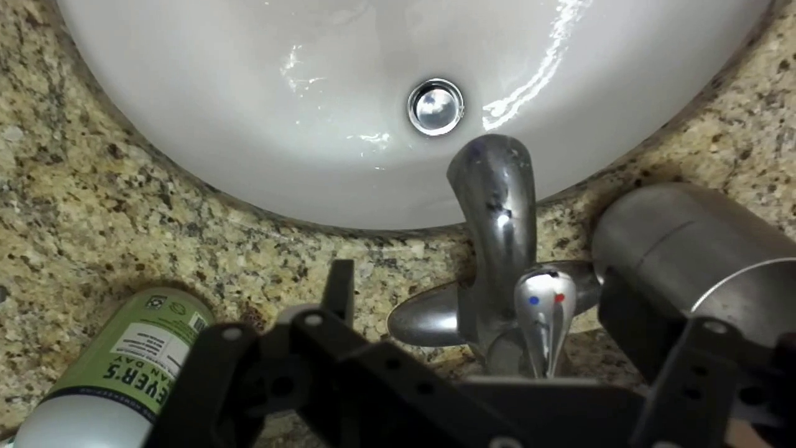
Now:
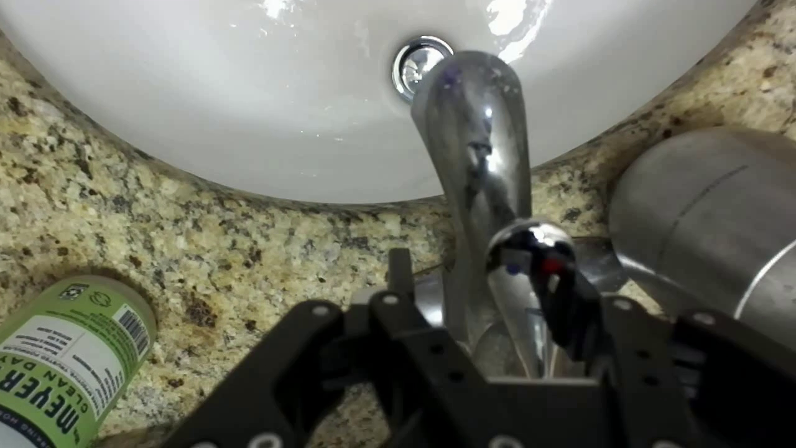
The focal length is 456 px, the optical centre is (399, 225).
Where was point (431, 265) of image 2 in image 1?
[447, 281]
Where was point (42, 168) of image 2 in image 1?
[130, 200]
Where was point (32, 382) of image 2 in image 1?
[144, 377]
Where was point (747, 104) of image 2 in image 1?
[699, 161]
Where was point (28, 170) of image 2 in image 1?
[118, 201]
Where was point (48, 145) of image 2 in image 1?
[138, 182]
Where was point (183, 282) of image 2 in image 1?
[239, 293]
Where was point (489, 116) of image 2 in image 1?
[507, 182]
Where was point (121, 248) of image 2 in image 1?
[190, 265]
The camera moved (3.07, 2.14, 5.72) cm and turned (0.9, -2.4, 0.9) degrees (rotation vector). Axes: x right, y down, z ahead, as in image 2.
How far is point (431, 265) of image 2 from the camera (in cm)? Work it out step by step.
Match in image 1: (447, 281)
Lens distortion: small
Corrected for the turn = (447, 281) rotated by (-0.9, 2.4, -0.9) degrees = (467, 288)
Parallax in x = 467 - 431 = 36 px
Pixels from centre = 467 - 399 = 68 px
Depth = (focal length · move right - pixels from centre · move ahead) / parallax = (456 · 3.07 - 68 · 5.72) / 36 = (1399.92 - 388.96) / 36 = 1010.96 / 36 = 28.1 cm
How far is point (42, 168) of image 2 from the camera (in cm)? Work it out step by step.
Match in image 1: (130, 200)
Lens distortion: small
Corrected for the turn = (130, 200) rotated by (-0.9, 2.4, -0.9) degrees = (155, 212)
Parallax in x = 155 - 42 = 113 px
Pixels from centre = 155 - 399 = -244 px
Depth = (focal length · move right - pixels from centre · move ahead) / parallax = (456 · 3.07 - (-244) · 5.72) / 113 = (1399.92 - (-1395.68)) / 113 = 2795.6 / 113 = 24.7 cm
